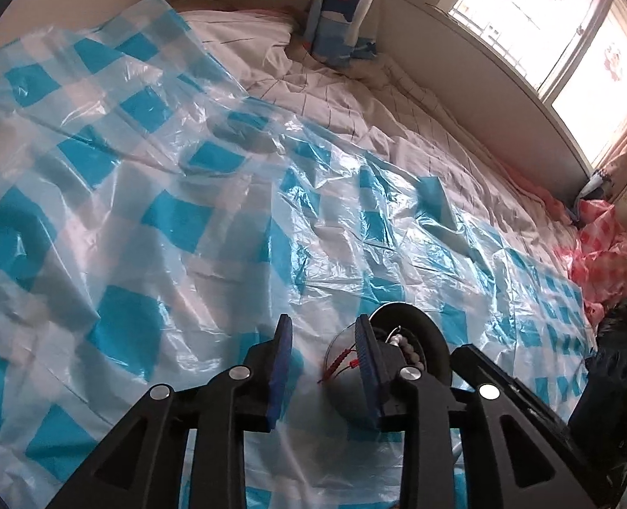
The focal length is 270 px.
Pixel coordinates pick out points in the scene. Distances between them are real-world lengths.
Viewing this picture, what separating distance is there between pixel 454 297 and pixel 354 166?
0.253 meters

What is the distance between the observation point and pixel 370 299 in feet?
0.822

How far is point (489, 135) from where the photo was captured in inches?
33.47

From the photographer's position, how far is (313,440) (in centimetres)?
15.4

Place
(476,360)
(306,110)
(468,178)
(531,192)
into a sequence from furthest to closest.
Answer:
1. (531,192)
2. (468,178)
3. (306,110)
4. (476,360)

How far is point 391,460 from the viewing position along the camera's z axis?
0.162m

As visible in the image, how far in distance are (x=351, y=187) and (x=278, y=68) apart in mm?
365

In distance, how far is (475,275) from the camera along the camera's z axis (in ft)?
1.223

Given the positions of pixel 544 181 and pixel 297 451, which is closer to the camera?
pixel 297 451

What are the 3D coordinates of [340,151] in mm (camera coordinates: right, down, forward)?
(45, -171, 421)

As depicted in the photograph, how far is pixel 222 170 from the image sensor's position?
0.895 feet

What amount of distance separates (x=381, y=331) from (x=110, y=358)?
0.194 meters

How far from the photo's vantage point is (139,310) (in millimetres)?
148

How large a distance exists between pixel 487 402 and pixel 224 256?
0.200 meters

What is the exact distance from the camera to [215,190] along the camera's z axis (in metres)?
0.249

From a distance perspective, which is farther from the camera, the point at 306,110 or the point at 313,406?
the point at 306,110

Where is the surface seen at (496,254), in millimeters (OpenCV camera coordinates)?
(350, 0, 427)

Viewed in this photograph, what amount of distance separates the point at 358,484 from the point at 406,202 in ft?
1.292

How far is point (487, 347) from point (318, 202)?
0.284m

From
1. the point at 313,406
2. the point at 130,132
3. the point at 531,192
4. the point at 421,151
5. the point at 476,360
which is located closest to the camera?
the point at 476,360

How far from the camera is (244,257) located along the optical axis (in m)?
0.208

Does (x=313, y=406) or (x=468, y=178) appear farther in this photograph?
(x=468, y=178)

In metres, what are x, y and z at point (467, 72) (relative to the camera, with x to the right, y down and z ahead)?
(0.573, -0.686, 0.705)
